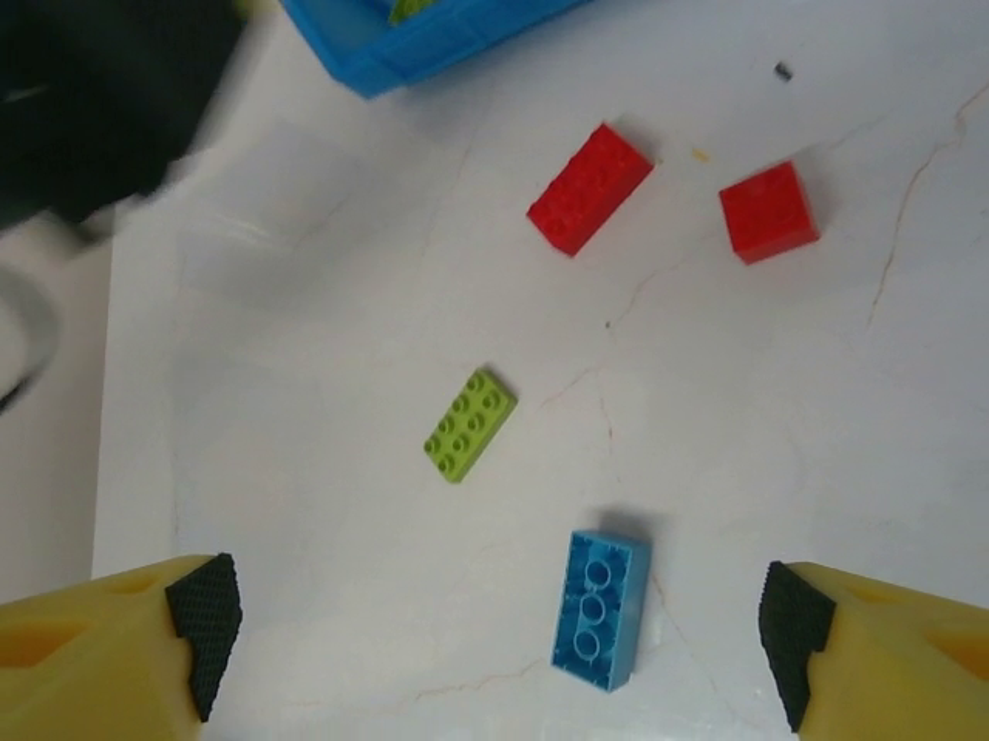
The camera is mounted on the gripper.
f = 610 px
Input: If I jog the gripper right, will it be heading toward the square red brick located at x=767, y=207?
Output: yep
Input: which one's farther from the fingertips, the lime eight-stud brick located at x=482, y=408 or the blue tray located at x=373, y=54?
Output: the blue tray
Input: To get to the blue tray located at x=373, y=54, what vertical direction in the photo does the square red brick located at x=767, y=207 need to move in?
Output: up
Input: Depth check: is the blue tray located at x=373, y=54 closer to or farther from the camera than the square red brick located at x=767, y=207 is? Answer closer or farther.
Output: farther
